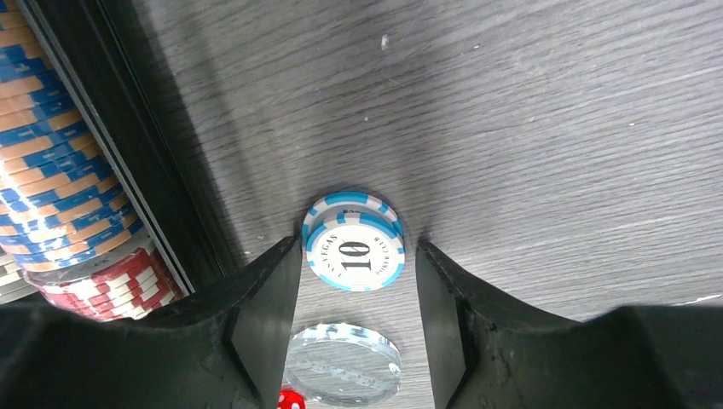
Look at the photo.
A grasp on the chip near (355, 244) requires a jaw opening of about 3.7 cm.
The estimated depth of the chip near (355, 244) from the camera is 13.6 cm.
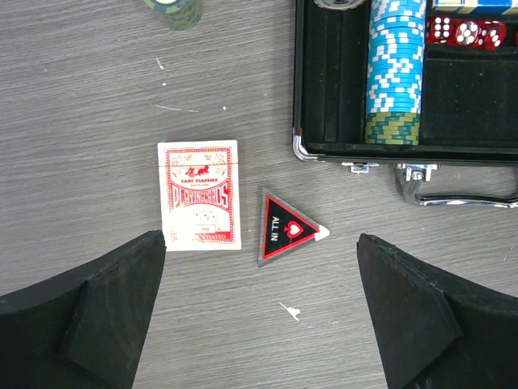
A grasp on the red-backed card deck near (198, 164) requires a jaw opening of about 6.4 cm.
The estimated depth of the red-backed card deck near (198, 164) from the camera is 28.7 cm.
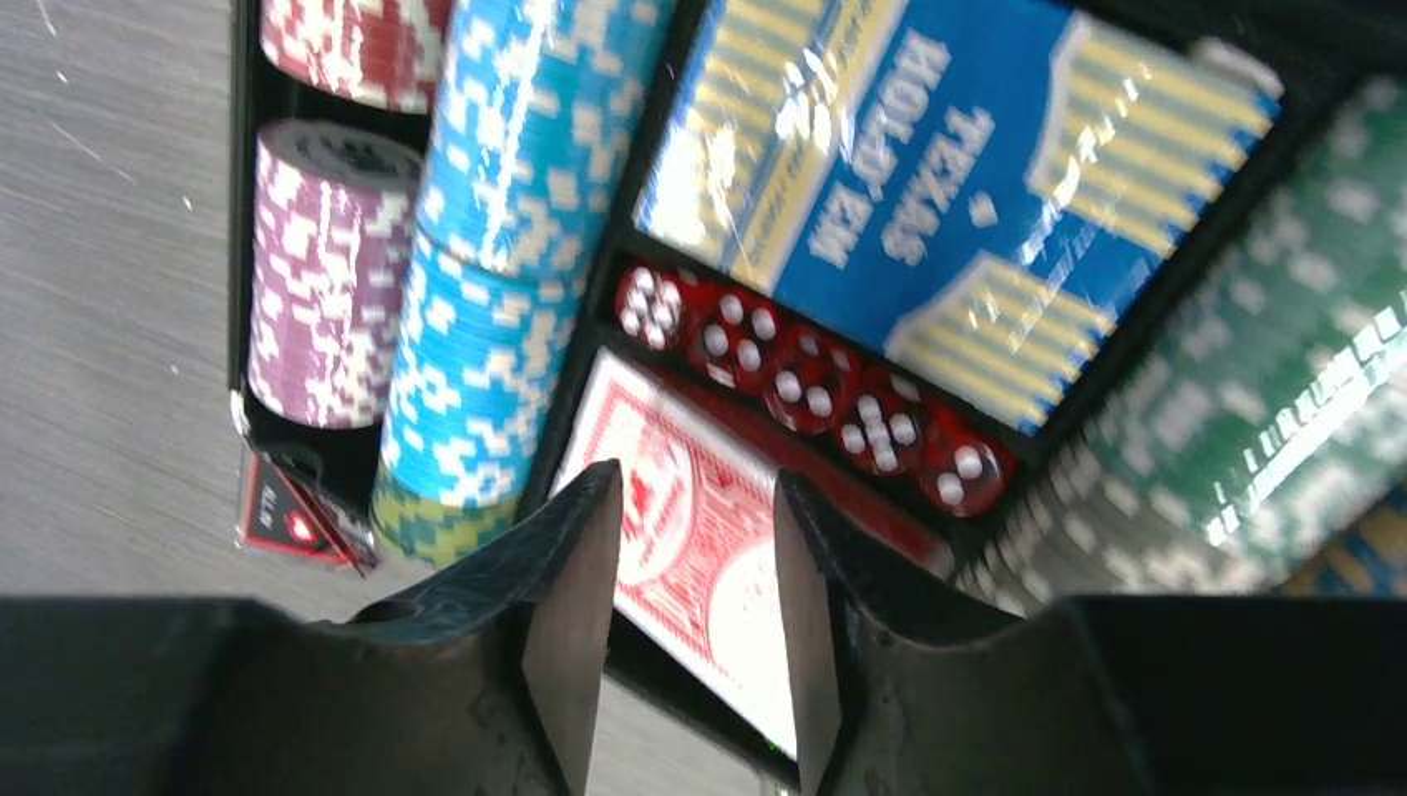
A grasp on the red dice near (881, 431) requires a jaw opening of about 1.6 cm.
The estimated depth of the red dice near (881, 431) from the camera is 14.9 cm.
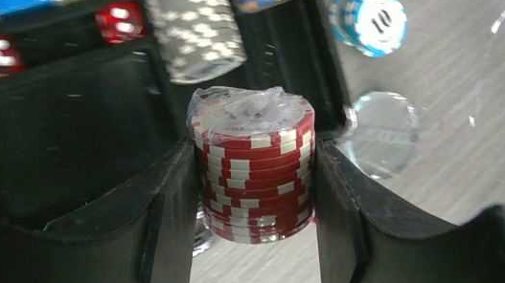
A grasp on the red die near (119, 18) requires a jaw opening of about 2.1 cm.
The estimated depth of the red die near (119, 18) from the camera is 20.3 cm.
